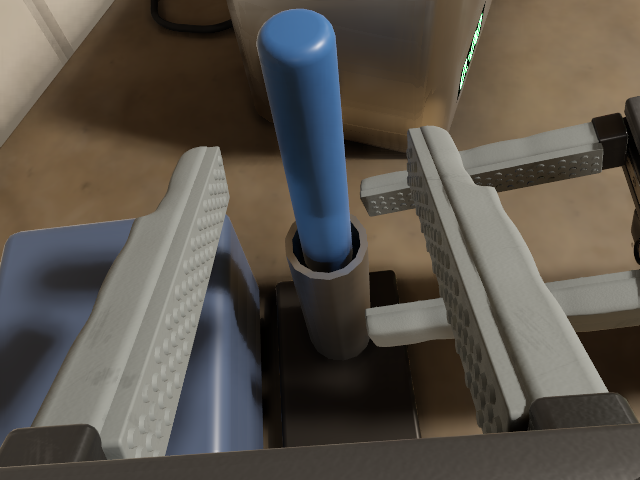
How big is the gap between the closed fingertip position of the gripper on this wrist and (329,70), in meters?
0.026

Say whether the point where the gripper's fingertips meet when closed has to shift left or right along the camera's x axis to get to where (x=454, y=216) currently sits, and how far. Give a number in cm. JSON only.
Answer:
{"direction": "right", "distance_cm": 2.9}

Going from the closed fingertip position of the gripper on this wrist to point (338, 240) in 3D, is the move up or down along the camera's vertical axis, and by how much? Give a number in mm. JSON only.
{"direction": "down", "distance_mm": 22}

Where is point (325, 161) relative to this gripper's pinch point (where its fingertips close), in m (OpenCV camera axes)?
(0.003, -0.003, 0.015)

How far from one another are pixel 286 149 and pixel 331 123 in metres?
0.017

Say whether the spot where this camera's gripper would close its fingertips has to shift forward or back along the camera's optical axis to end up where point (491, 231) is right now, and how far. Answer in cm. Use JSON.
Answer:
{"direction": "back", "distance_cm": 5.4}

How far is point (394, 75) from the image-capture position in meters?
0.331

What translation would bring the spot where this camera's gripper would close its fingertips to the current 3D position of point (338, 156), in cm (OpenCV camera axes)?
(0.7, -0.5, 1.8)

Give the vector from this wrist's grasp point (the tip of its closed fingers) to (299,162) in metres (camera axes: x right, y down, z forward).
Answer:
(-0.005, -0.002, 0.015)

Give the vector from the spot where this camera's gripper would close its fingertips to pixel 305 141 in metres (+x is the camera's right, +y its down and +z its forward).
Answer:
(-0.003, -0.007, 0.006)

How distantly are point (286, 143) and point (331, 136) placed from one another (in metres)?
0.014

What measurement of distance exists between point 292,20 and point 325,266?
0.358 ft

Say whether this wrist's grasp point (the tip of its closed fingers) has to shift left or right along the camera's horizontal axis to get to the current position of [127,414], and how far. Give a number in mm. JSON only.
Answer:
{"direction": "left", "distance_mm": 26}

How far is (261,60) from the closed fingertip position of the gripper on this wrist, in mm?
32

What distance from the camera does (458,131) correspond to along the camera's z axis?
397mm

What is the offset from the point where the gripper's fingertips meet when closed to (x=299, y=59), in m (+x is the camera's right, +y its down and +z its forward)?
(-0.004, -0.024, -0.020)

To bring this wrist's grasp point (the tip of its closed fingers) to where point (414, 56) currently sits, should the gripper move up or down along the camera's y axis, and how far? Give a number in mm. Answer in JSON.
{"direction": "up", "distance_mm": 77}

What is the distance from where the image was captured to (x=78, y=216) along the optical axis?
0.390 metres

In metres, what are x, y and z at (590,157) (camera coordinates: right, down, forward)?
(0.108, -0.033, 0.234)

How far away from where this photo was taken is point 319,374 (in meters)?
0.309
